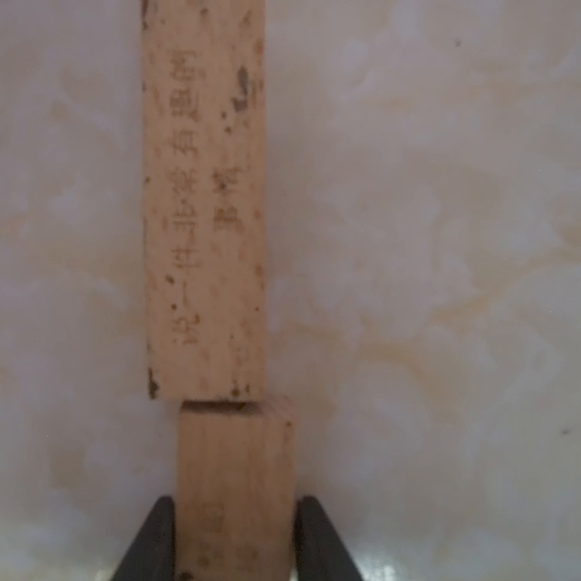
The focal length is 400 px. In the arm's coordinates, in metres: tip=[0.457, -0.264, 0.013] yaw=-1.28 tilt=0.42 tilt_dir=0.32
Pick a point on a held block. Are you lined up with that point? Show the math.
Held block: at (237, 461)
Going straight down, the gripper lands at: (237, 516)
Offset right in the image ≈ 0.000 m
Offset up in the image ≈ 0.019 m
Image right, in the arm's axes = (cos(yaw), sin(yaw)) = (cos(-1.28), sin(-1.28)) = (0.287, -0.958)
Image up, in the arm's axes = (-sin(yaw), cos(yaw)) = (0.958, 0.287)
Move = offset right × image right + offset up × image up = 0.000 × (0.287, -0.958) + 0.019 × (0.958, 0.287) = (0.018, 0.005) m
Goal = tip + move = (0.457, -0.264) + (0.018, 0.005) = (0.475, -0.259) m
Distance to move = √(0.018² + 0.005²) = 0.019 m
Lined up (within 0.02 m)? 0.019 < 0.02, so yes
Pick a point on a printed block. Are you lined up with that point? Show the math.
Printed block: at (204, 193)
Going straight down, the gripper lands at: (237, 516)
Offset right in the image ≈ -0.006 m
Offset up in the image ≈ 0.068 m
Image right, in the arm's axes = (cos(yaw), sin(yaw)) = (cos(-1.28), sin(-1.28)) = (0.287, -0.958)
Image up, in the arm's axes = (-sin(yaw), cos(yaw)) = (0.958, 0.287)
Move = offset right × image right + offset up × image up = -0.006 × (0.287, -0.958) + 0.068 × (0.958, 0.287) = (0.063, 0.025) m
Goal = tip + move = (0.457, -0.264) + (0.063, 0.025) = (0.520, -0.239) m
Distance to move = √(0.063² + 0.025²) = 0.068 m
Lined up (within 0.02 m)? 0.068 ≥ 0.02, so no
